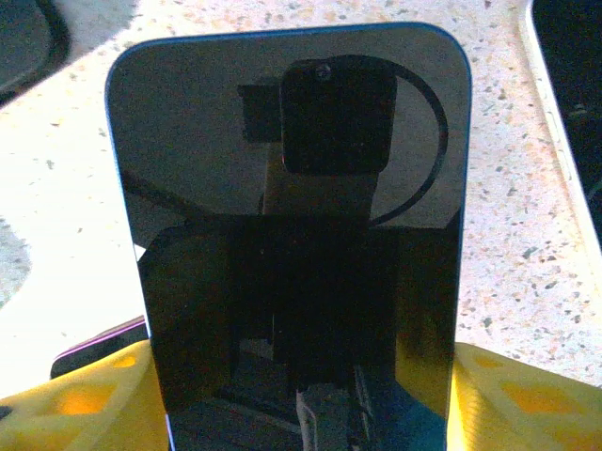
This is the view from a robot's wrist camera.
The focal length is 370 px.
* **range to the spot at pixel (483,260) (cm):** 14.4
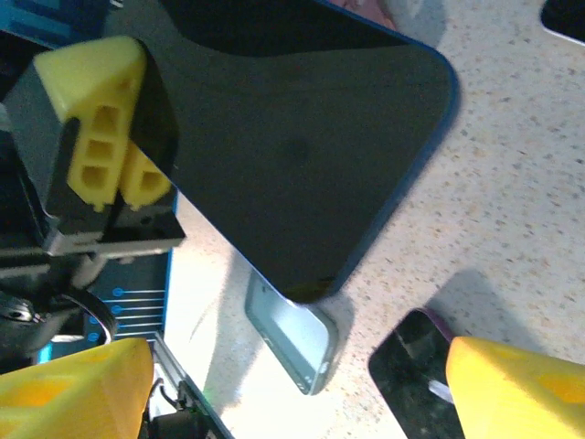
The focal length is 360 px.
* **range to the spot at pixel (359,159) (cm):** 8.2
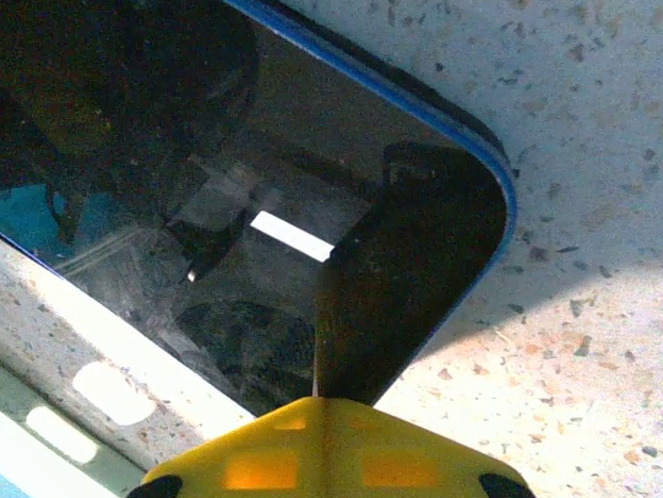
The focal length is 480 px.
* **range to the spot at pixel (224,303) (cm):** 9.9
